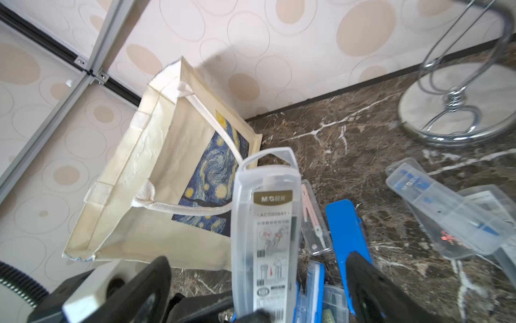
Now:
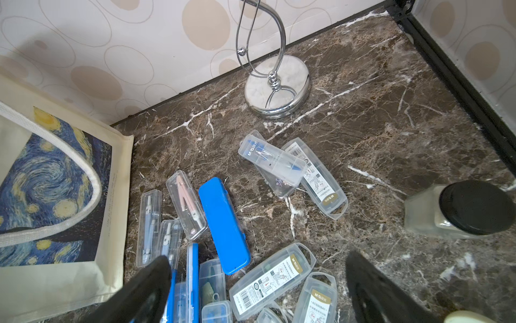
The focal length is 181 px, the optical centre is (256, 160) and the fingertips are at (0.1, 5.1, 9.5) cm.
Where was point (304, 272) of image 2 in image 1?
out of view
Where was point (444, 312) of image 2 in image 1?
out of view
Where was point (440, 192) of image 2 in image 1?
out of view
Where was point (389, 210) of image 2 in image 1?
out of view
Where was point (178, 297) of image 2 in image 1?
[298, 309]
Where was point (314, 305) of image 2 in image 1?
out of view
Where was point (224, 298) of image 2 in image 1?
out of view
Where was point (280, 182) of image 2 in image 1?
[450, 238]
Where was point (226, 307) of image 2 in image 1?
out of view
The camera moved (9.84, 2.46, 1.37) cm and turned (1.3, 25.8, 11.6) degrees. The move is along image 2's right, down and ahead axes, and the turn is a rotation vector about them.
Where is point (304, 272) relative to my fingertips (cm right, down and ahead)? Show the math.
Same point in image 1: out of view, so can't triangulate
Depth ≈ 25.3 cm
Right of the camera ≈ 6.7 cm
Down from the camera ≈ 14.7 cm
Offset = (right, down, depth) − fingertips = (6.7, 14.7, 25.3) − (0.1, 5.1, 9.5) = (6.6, 9.6, 15.8) cm
If I closed now, would that point be between the fingertips? no
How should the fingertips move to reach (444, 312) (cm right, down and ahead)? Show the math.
Same point in image 1: out of view, so can't triangulate
Depth ≈ 20.9 cm
Right of the camera ≈ 21.7 cm
Down from the camera ≈ 16.5 cm
Offset = (right, down, depth) − fingertips = (21.7, 16.5, 20.9) − (0.1, 5.1, 9.5) = (21.6, 11.4, 11.4) cm
If I closed now, would that point be between the fingertips? no
